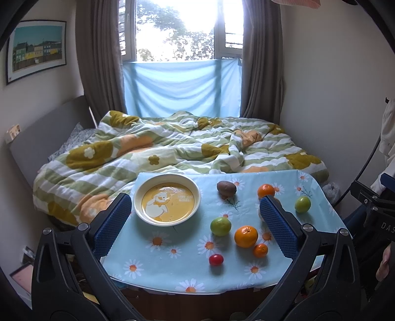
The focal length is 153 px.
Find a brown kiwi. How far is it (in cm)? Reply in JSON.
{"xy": [226, 188], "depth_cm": 44.5}
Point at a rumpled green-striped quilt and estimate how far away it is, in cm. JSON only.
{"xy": [173, 146], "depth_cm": 100.0}
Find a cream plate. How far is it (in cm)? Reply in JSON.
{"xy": [138, 195], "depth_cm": 42.7}
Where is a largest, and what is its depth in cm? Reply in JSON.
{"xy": [246, 236], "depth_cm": 29.2}
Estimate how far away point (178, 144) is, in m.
1.010
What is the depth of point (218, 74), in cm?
147.6
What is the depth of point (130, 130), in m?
1.015
